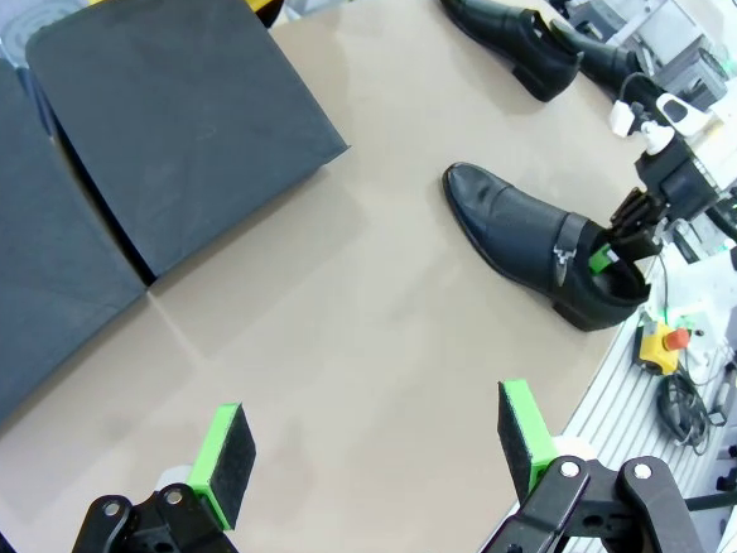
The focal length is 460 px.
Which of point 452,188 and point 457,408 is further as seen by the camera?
point 452,188

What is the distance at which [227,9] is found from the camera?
0.370 metres

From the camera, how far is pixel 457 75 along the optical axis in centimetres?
60.9

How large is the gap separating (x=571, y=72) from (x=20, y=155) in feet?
2.296

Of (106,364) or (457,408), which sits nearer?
(106,364)

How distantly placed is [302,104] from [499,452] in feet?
1.303

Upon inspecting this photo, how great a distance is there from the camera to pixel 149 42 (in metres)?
0.329

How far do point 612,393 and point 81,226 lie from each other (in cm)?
79.2

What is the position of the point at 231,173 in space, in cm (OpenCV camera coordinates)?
(-11.3, -8.5, 36.3)

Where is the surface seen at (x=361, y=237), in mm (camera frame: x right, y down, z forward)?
(-7, -39, 467)

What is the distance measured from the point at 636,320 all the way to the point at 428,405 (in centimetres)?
57.0

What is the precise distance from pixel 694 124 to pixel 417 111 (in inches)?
13.17

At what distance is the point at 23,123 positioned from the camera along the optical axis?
0.889 feet

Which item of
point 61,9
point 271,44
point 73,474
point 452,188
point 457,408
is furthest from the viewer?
point 61,9

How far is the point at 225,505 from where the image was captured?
0.343 ft

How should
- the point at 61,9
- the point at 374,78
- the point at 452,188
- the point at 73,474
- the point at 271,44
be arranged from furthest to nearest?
the point at 61,9, the point at 374,78, the point at 452,188, the point at 271,44, the point at 73,474

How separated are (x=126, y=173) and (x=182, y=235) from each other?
0.068 metres

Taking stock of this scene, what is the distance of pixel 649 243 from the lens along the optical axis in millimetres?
424

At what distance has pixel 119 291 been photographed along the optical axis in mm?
306

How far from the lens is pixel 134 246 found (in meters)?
0.318

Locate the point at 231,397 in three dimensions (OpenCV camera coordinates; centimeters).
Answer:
(-11.7, 10.3, 37.3)

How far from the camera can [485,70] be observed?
63.7 centimetres

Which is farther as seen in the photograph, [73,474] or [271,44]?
[271,44]
